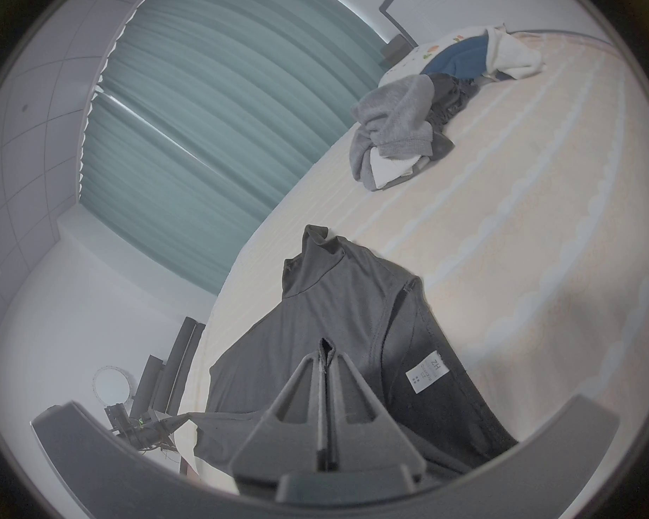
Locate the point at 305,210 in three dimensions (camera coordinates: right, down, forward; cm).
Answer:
(-6.5, -16.9, 61.6)

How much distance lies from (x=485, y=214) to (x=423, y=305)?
0.11 meters

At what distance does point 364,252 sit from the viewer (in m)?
0.23

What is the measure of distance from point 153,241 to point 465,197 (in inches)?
103.44

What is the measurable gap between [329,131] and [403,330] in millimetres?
1512

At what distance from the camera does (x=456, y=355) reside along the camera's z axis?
0.11 meters

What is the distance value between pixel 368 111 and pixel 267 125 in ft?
4.16

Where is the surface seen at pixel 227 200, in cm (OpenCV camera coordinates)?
(-89.7, -54.5, 151.3)

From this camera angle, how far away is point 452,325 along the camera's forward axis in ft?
0.41

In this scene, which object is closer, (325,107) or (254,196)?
(325,107)

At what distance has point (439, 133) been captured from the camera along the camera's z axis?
0.704ft

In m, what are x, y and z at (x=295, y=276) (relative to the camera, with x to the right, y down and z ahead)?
(-0.056, 0.032, 0.345)

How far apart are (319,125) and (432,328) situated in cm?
152.2

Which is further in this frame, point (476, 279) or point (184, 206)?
point (184, 206)

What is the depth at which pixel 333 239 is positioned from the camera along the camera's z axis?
0.28 meters

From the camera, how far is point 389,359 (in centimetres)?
14.2

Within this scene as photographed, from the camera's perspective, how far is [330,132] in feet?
4.05

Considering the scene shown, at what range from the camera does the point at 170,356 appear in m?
1.48

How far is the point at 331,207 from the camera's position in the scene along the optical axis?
0.45m

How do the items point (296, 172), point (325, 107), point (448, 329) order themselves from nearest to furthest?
point (448, 329) → point (325, 107) → point (296, 172)

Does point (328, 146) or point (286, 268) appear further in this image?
point (328, 146)

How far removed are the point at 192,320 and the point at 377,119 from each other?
2.61 m

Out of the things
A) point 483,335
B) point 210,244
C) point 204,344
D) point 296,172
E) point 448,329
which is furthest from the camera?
point 210,244
